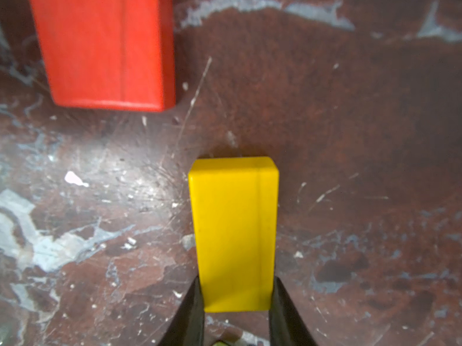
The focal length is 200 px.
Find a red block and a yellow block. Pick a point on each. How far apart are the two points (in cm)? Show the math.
Red block: pixel (105, 35), depth ≈ 4.9 cm
Yellow block: pixel (234, 185), depth ≈ 6.5 cm
Gap across the image ≈ 4.7 cm
Depth gap = 6.5 − 4.9 = 1.6 cm
Distance = √(gap across the image² + depth gap²) = √(4.7² + 1.6²) = 5.0 cm
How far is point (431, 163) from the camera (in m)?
0.079
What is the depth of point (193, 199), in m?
0.067
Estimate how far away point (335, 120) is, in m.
0.072
